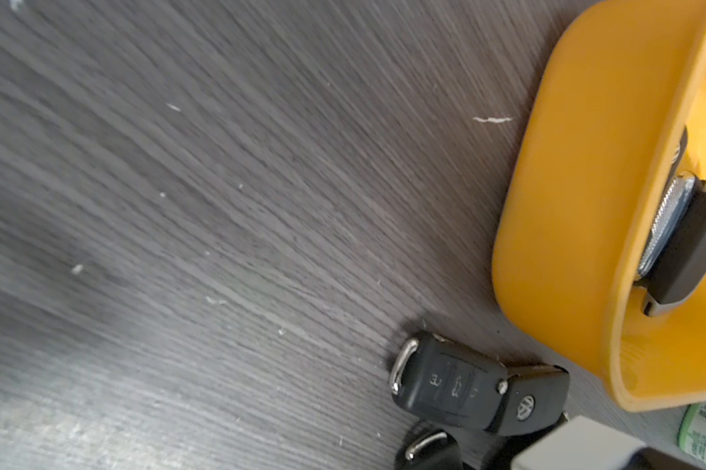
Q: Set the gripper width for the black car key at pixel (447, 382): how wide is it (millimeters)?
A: 33
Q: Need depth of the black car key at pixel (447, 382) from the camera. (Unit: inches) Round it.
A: 7
